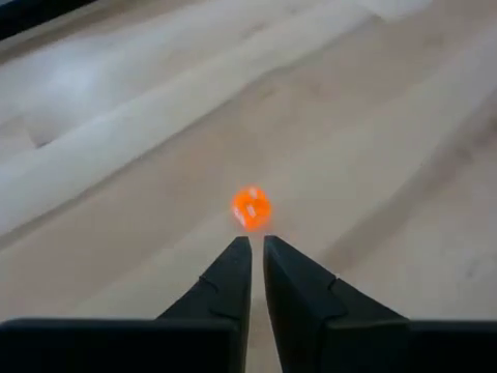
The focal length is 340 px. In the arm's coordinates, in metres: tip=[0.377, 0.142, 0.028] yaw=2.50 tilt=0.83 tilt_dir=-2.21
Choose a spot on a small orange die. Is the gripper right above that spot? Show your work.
Small orange die: pixel (252, 207)
Spot straight below the gripper: (249, 278)
Offset right in the picture ~ 0.002 m
Offset up in the picture ~ 0.033 m
Picture right, in the arm's axes = (cos(yaw), sin(yaw)) = (cos(2.50), sin(2.50)) = (-0.801, 0.598)
Picture up, in the arm's axes = (-sin(yaw), cos(yaw)) = (-0.598, -0.801)
Move = offset right * picture right + offset up * picture up = 0.002 * (-0.801, 0.598) + 0.033 * (-0.598, -0.801) = (-0.021, -0.025) m
New position = tip + move = (0.377, 0.142) + (-0.021, -0.025) = (0.356, 0.117) m
Distance to move = sqrt((-0.021)**2 + (-0.025)**2) = 0.033 m
Lined up (within 0.02 m)? 0.033 >= 0.02, so no
